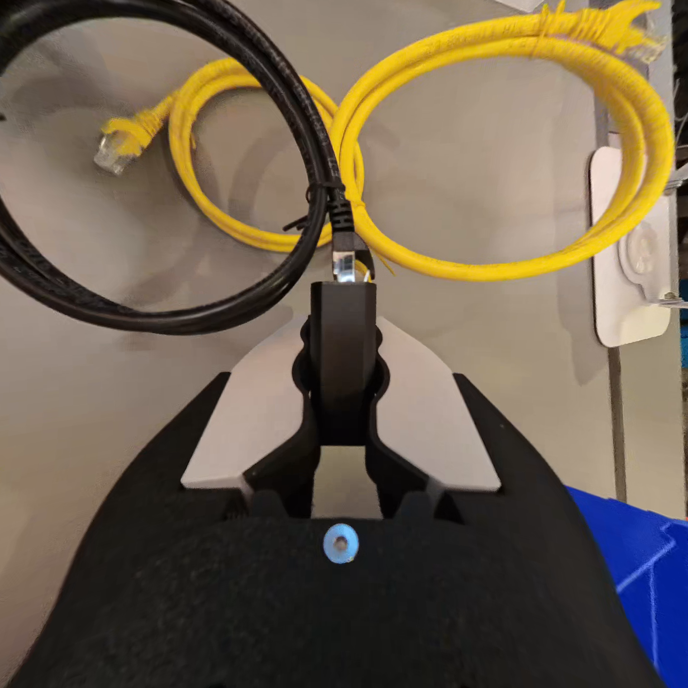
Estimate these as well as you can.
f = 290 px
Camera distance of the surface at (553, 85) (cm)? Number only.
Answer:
29.2
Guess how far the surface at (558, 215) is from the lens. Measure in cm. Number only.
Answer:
30.3
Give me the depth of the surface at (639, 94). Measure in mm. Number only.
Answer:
102
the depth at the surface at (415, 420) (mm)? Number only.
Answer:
77
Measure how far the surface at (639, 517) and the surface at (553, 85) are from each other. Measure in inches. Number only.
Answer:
16.0
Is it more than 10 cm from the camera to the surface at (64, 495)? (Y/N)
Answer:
Y
